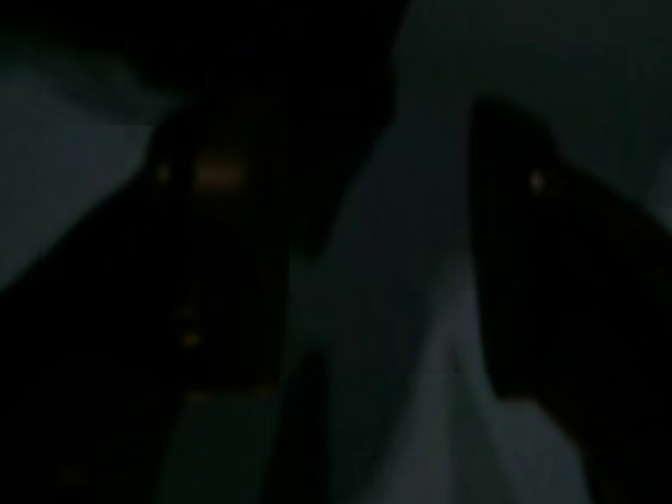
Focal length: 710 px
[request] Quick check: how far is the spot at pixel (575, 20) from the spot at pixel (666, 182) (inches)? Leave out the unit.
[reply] 1.7
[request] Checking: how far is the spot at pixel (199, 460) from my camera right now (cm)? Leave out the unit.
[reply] 19.0
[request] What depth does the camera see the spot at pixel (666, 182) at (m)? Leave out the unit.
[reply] 0.161
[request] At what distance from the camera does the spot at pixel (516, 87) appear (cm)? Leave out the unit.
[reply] 16.7
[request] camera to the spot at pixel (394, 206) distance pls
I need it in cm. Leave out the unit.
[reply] 17.5
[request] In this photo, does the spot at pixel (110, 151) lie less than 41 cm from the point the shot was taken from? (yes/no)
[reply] Yes
